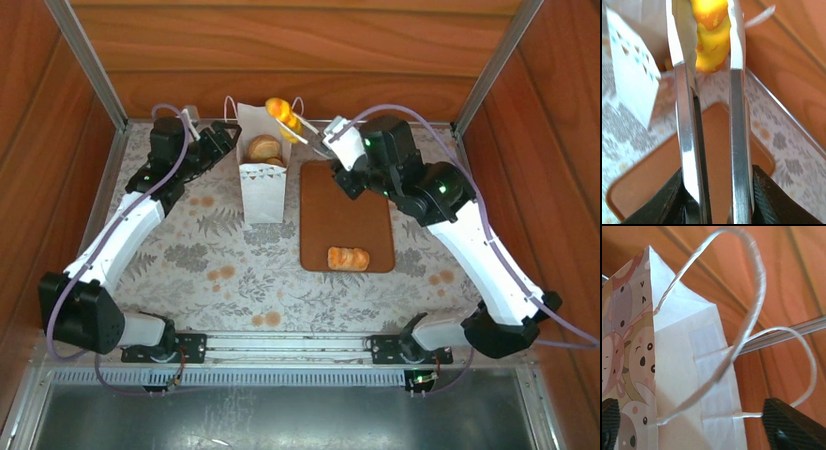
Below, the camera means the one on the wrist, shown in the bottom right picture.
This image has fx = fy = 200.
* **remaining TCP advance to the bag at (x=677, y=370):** 15.1 cm
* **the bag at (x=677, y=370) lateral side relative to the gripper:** left
